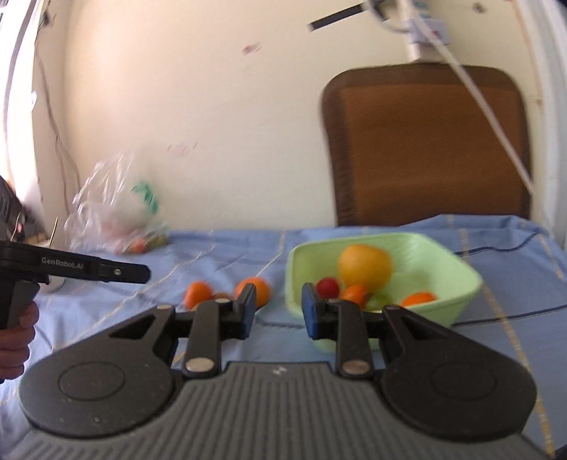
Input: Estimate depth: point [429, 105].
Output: ~13.1 in.
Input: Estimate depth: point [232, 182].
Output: ~20.9 in.
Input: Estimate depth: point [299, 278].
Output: ~11.2 in.
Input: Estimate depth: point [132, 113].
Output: ~22.1 in.
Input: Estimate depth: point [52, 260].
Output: ~5.3 in.
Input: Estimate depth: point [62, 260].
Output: ~5.6 in.
